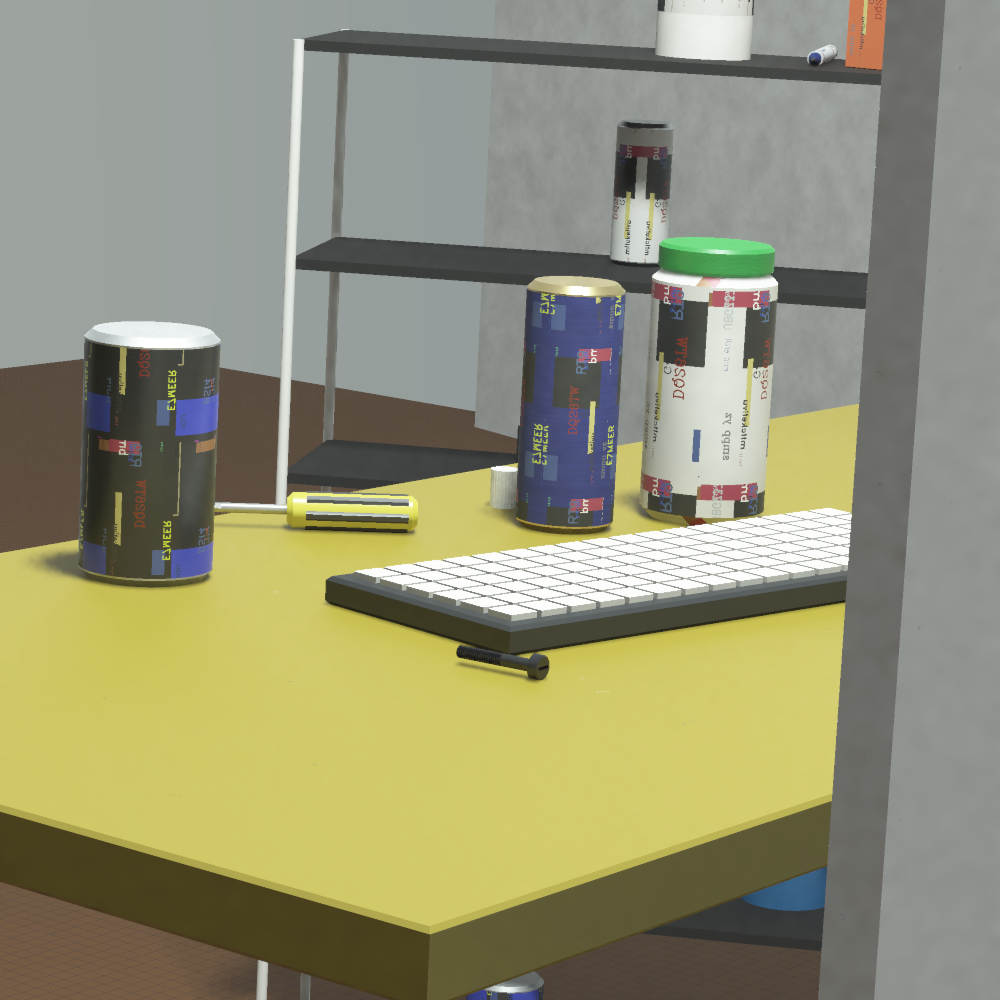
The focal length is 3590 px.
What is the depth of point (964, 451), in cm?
109.4
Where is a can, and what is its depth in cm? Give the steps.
Pixel: (148, 453)
Opposite edges: (144, 586), (153, 322)
Span in pixels = √((153 − 144)² + (586 − 322)²) = 264 px
Physical span ≈ 13.0 cm
Depth = focal length × physical span ÷ span in pixels = 3590 × 13.0 ÷ 264 = 176.8 cm
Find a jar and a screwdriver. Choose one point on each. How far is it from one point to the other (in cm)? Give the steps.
Jar: at (708, 381), depth ≈ 194.7 cm
Screwdriver: at (339, 511), depth ≈ 189.5 cm
Gap across the image ≈ 21.0 cm
Depth gap = 194.7 − 189.5 = 5.2 cm
Total distance = √(gap across the image² + depth gap²) = √(21.0² + 5.2²) = 21.6 cm
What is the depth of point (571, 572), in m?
1.746
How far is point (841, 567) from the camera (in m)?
1.795
